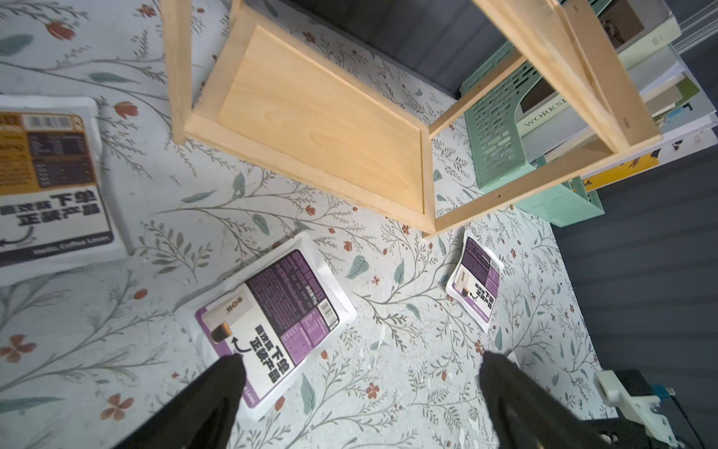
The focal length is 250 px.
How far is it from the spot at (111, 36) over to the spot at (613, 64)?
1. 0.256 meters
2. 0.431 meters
2
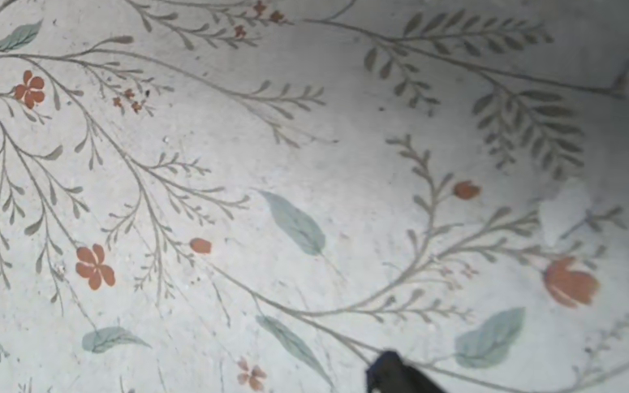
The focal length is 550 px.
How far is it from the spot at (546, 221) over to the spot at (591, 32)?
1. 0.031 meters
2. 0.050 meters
2
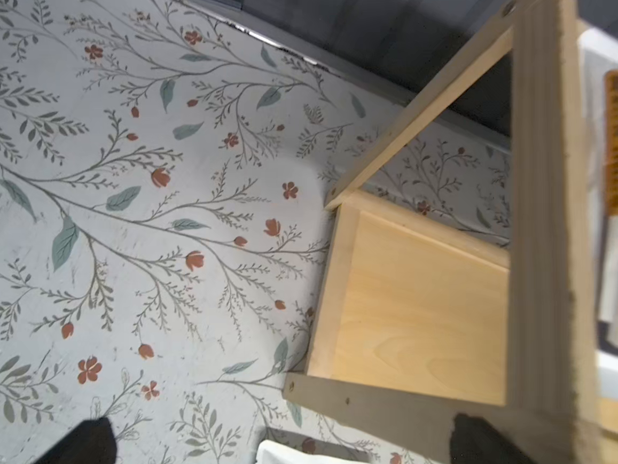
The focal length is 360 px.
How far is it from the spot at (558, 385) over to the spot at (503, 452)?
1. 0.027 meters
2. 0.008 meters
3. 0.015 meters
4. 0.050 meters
1
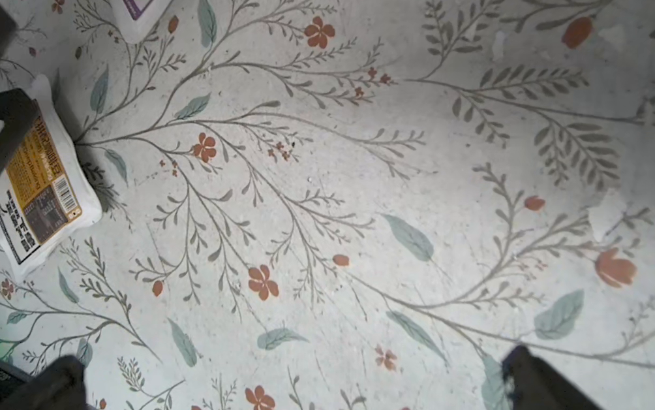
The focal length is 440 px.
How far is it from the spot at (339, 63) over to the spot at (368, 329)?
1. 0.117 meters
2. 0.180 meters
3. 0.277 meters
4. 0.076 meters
1
